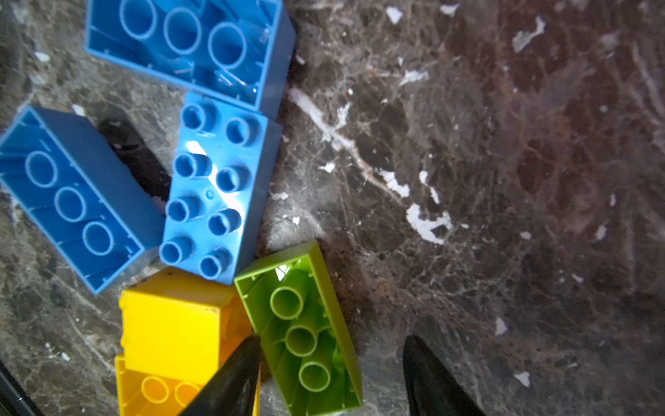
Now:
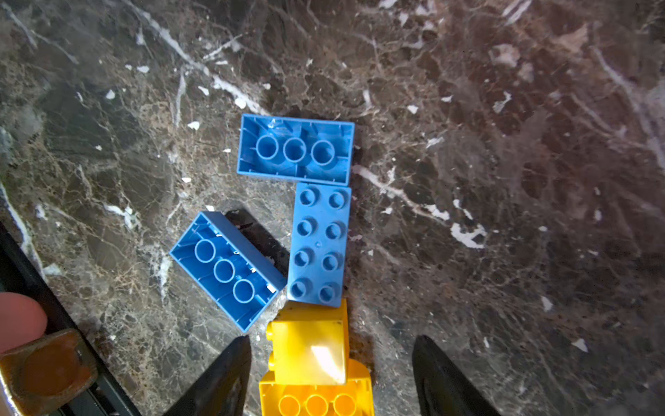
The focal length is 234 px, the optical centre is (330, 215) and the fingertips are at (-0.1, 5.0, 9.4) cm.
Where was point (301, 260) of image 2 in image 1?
[183, 212]
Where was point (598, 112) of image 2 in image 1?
[658, 83]
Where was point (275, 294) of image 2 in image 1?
[140, 251]
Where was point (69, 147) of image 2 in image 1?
out of view
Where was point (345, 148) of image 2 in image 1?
[266, 47]
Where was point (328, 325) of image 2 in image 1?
[198, 311]
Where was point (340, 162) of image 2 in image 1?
[258, 72]
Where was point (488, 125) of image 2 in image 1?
[497, 68]
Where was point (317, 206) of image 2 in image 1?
[210, 134]
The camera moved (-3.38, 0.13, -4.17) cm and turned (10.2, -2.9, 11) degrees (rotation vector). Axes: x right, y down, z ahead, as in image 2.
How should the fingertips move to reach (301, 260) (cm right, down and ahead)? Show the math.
In image 1: (183, 212)
Lens distortion: small
Without the rotation = (183, 212) rotated by (-10.2, 2.9, -11) degrees = (202, 280)
Shift in x = 202 - 301 = -99 px
Pixels from centre = 202 - 330 = -128 px
Depth = (focal length × move right - pixels from centre × move ahead) / shift = (234 × (-3.38) - (-128) × (-4.17)) / (-99) = (-790.92 - 533.76) / (-99) = -1324.68 / (-99) = 13.4 cm
Right of the camera ≈ -1.6 cm
Down from the camera ≈ 2.4 cm
Offset = (right, down, depth) - fingertips = (-1.6, 2.4, 13.4) - (-0.1, 5.0, 9.4) = (-1.5, -2.6, 4.0) cm
Between the fingers? no
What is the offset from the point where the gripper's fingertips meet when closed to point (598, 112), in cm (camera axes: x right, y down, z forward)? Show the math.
In image 1: (658, 83)
Lens distortion: small
Without the rotation = (658, 83) rotated by (-10.2, 2.9, -11) degrees = (631, 69)
Shift in y = 69 - 112 = -43 px
Pixels from centre = 69 - 215 = -146 px
Depth = (focal length × move down - pixels from centre × move ahead) / shift = (234 × 0.13 - (-146) × (-4.17)) / (-43) = (30.42 - 608.82) / (-43) = -578.4 / (-43) = 13.5 cm
Right of the camera ≈ 15.5 cm
Down from the camera ≈ -5.6 cm
Offset = (right, down, depth) - fingertips = (15.5, -5.6, 13.5) - (-0.1, 5.0, 9.4) = (15.6, -10.6, 4.1) cm
Between the fingers? no
